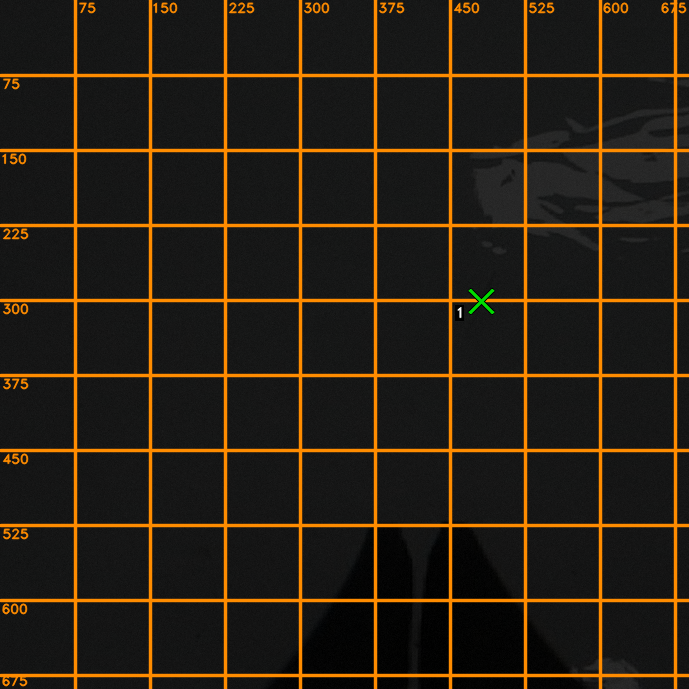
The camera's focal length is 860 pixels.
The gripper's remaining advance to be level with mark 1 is 0.09 m.
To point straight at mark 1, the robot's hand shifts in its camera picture up.
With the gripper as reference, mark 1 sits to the right.
